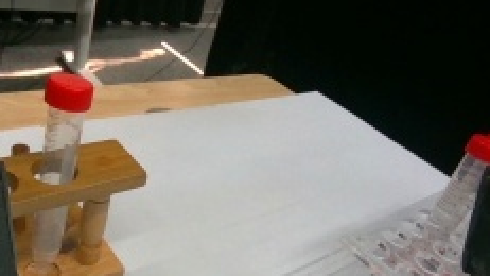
Can I get the width of the bright red cap located at (68,88)?
2.0 cm

